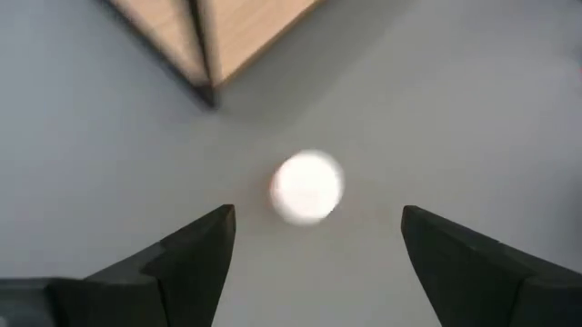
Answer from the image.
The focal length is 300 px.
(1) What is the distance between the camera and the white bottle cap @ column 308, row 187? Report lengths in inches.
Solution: 7.5 inches
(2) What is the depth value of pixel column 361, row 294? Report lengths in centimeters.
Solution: 26.1 centimeters
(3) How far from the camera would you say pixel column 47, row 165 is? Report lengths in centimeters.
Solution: 21.4 centimeters
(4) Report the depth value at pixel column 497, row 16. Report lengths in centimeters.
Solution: 32.0 centimeters
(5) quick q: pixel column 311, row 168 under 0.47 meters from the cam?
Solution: Yes
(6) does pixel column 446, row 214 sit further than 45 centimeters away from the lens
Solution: No
